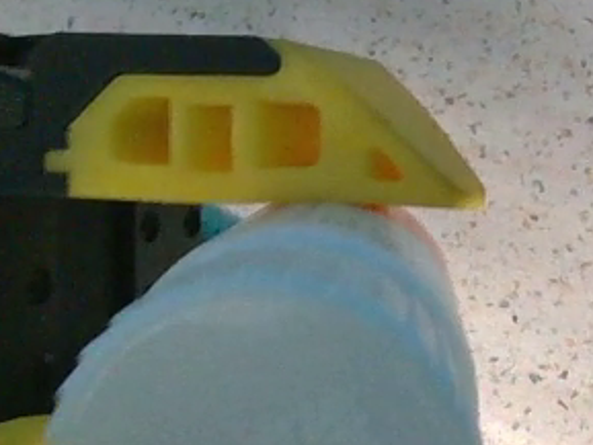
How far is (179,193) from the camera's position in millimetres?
126

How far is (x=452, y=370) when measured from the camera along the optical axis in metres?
0.075

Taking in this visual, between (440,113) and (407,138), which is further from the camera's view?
(440,113)

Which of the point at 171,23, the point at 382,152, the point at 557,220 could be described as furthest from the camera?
the point at 171,23

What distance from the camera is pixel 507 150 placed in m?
0.265

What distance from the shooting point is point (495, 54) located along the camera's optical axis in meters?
0.262

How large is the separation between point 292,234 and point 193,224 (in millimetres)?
101

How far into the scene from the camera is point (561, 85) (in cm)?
25.4

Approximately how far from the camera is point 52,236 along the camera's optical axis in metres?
0.155

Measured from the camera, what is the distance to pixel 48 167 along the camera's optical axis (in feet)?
0.425

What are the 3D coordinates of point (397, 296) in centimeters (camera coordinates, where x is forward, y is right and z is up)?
(8.0, 1.0, -0.7)

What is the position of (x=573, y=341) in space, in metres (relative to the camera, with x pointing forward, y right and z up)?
(0.264, 0.092, -0.039)

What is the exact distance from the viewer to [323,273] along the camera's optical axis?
0.078 metres

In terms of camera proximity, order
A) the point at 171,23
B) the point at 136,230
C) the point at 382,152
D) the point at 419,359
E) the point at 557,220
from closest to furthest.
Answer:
the point at 419,359 < the point at 382,152 < the point at 136,230 < the point at 557,220 < the point at 171,23

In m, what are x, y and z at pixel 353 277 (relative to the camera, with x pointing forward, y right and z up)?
(0.079, 0.006, -0.005)

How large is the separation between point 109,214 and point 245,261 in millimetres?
94

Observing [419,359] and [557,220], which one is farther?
[557,220]

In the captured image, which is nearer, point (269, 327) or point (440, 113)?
point (269, 327)

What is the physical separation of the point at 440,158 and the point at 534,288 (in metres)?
0.158

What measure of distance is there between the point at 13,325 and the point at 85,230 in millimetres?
23

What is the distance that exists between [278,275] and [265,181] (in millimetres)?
49

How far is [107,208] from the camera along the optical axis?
16.8 cm

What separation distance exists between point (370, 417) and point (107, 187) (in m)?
0.069
